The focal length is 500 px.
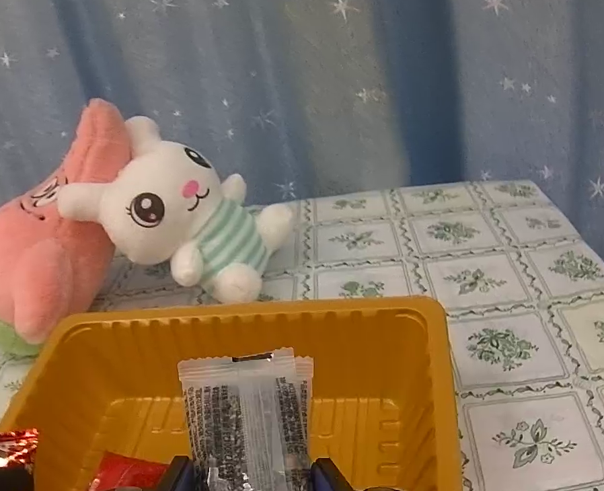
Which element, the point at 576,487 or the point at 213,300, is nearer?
the point at 576,487

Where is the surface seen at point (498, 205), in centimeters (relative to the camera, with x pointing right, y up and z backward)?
(21.4, 5.1, -52.4)

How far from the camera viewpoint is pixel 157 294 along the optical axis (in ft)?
1.556

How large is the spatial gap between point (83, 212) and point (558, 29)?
536 millimetres

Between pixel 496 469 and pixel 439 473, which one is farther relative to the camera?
pixel 496 469

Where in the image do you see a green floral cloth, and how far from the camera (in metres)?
(590, 408), 0.280 metres

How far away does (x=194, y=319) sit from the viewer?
31.4 centimetres

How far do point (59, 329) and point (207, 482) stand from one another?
257 mm

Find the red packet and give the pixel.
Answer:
(8, 445)

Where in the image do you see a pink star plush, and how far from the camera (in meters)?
(38,247), 0.374 meters

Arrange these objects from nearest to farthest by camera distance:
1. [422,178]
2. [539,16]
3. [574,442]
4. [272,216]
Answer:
[574,442], [272,216], [539,16], [422,178]

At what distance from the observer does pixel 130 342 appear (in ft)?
1.072

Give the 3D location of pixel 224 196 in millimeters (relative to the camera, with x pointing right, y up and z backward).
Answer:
(-67, 44, -438)

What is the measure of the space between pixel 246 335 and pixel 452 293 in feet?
0.612

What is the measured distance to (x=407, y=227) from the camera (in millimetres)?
509

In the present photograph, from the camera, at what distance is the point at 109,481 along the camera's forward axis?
25.2 cm

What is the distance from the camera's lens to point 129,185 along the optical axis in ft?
1.282

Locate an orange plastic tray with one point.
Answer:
[240, 334]

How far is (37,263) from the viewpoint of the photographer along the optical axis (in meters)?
0.362

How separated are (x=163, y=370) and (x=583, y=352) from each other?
304 millimetres

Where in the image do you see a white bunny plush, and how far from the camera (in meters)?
(179,220), 0.398 meters

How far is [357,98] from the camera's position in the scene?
53.7 centimetres
